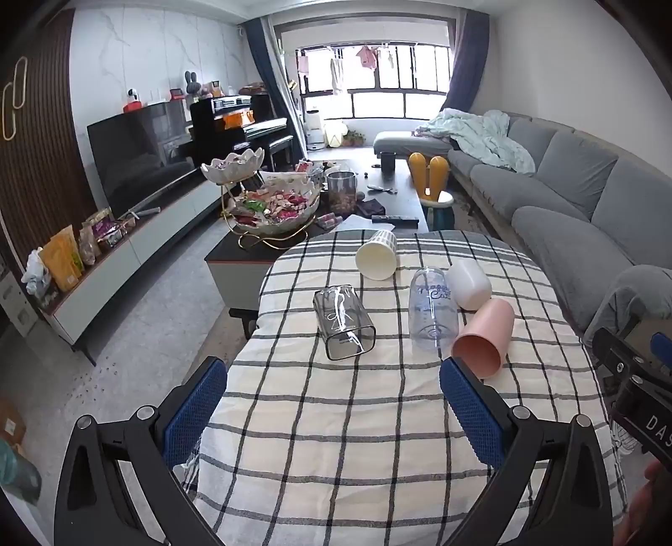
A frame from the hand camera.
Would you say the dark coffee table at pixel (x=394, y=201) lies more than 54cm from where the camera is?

yes

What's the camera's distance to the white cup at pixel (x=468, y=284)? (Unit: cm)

about 37.1cm

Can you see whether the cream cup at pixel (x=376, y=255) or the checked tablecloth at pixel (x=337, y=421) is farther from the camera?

the cream cup

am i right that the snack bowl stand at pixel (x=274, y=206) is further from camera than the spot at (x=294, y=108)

no

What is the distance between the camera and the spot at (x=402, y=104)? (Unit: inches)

about 144.4in

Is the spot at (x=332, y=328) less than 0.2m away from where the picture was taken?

no

